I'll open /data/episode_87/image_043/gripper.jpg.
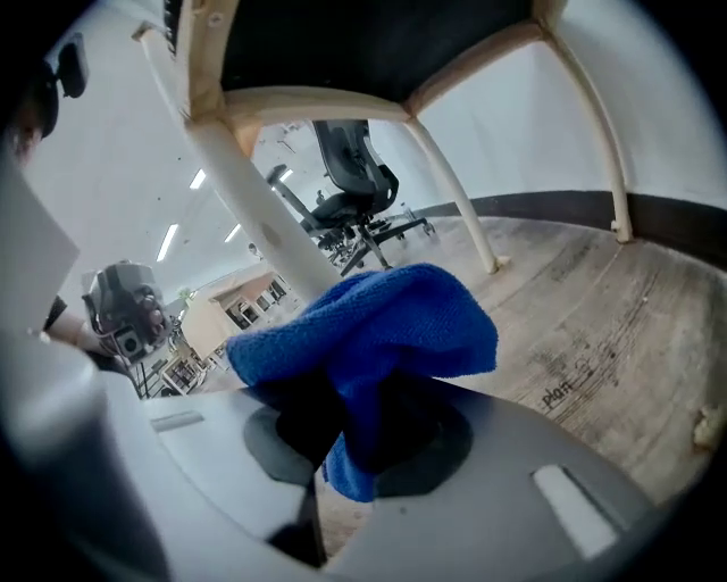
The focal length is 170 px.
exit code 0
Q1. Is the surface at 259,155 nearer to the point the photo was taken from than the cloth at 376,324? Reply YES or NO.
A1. NO

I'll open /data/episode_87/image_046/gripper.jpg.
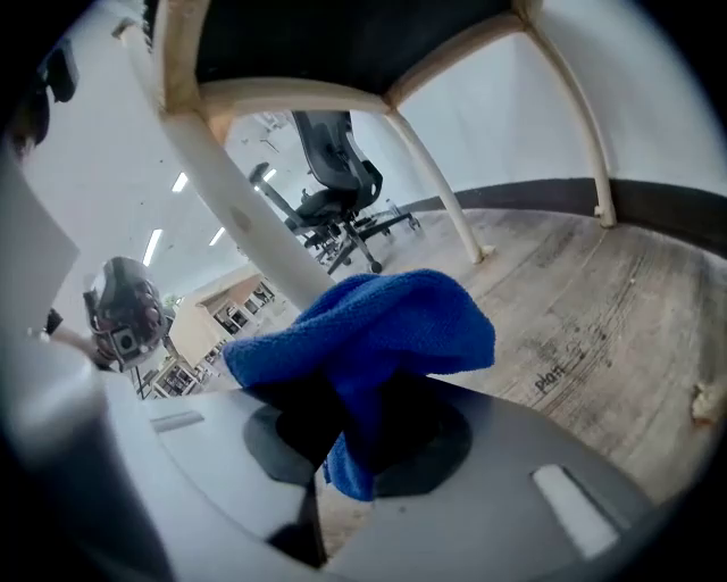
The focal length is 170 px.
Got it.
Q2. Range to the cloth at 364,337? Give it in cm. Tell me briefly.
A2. Approximately 7.9 cm.

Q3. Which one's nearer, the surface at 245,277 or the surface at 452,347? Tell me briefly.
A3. the surface at 452,347

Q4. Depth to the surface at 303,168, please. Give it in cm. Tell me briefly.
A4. It's about 429.3 cm away.

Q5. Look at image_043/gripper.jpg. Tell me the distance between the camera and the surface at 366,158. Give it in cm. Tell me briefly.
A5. Roughly 66.3 cm.

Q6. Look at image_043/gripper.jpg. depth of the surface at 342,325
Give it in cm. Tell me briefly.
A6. Somewhere near 7.9 cm.

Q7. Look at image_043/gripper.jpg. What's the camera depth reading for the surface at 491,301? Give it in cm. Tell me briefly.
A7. 28.9 cm from the camera.

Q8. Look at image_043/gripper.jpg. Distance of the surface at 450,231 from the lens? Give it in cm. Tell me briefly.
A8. Roughly 72.3 cm from the viewpoint.

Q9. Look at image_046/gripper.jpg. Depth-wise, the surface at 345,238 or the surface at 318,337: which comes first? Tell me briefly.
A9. It looks like the surface at 318,337 is nearer.

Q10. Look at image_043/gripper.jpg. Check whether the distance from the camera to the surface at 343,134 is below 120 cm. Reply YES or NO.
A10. YES

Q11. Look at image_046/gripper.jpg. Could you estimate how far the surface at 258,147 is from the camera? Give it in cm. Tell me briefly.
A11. 280.9 cm.

